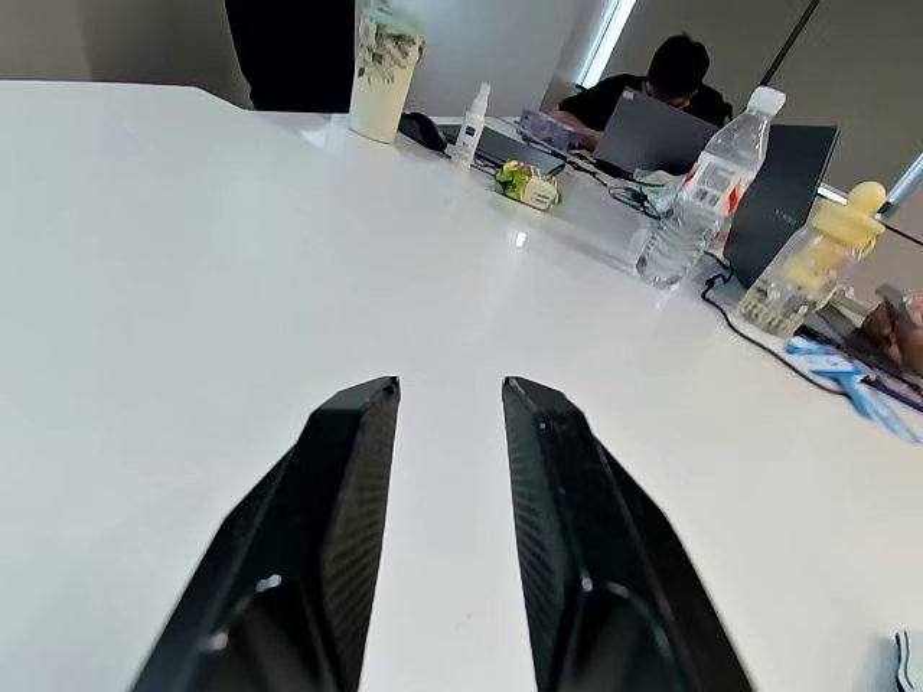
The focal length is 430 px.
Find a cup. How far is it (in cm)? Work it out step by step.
Location: (390, 32)
Endpoints: (356, 69), (412, 76)
Apparent size = sqrt((412 - 356)^2 + (76 - 69)^2) = 56 px
True size ≈ 7.6 cm
Distance from the camera = focal length * true size / apparent size = 430 * 7.6 / 56 = 58.4 cm
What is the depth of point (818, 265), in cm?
52.1
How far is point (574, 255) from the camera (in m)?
0.539
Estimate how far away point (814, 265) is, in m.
0.523
